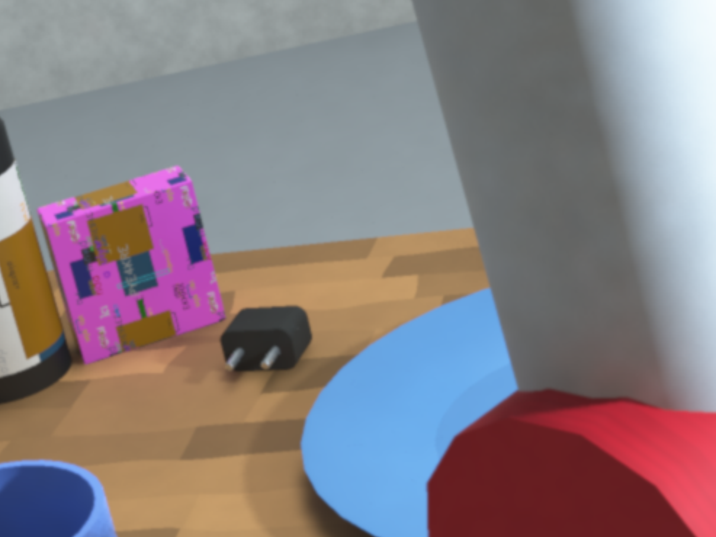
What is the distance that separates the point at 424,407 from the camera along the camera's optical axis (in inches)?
32.97

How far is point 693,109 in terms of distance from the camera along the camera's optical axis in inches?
16.48

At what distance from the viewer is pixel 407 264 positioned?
1005mm

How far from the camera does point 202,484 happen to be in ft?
2.71

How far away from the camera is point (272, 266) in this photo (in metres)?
1.04

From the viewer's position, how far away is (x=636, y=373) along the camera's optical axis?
17.10 inches

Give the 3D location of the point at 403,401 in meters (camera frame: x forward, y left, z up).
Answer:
(0.840, -0.020, -0.059)

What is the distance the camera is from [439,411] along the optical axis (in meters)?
0.83

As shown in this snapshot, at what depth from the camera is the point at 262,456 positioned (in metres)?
0.84

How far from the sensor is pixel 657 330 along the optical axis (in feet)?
1.41
